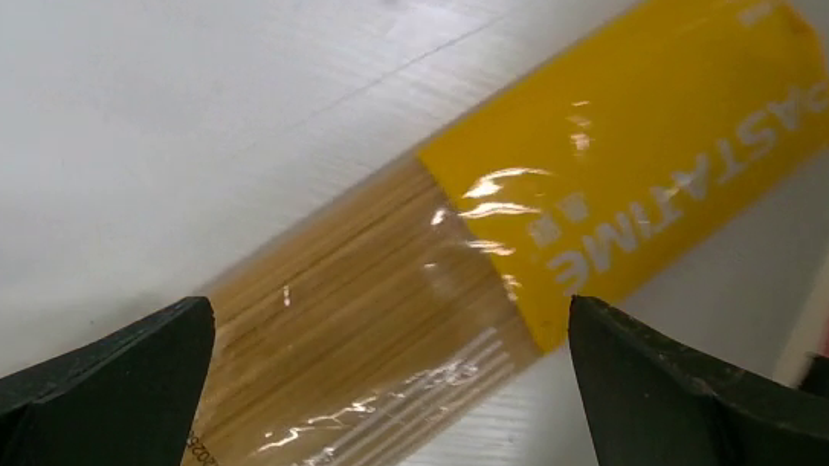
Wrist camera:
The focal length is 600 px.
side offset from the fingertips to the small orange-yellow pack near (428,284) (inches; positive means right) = 0.5
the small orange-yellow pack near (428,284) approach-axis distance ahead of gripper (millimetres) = 26
